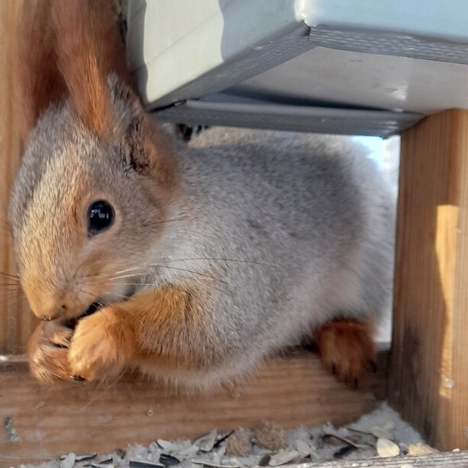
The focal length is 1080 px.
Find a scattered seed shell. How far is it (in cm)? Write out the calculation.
Pixel: (213, 465)
Edges: (191, 461), (239, 466)
Apparent size = sqrt((239 - 191)^2 + (466 - 461)^2) = 48 px
True size ≈ 1.3 cm
Depth = focal length * true size / apparent size = 1080 * 1.3 / 48 = 29.2 cm
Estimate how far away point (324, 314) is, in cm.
36.2
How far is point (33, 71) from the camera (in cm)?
30.5
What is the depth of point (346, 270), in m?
0.365
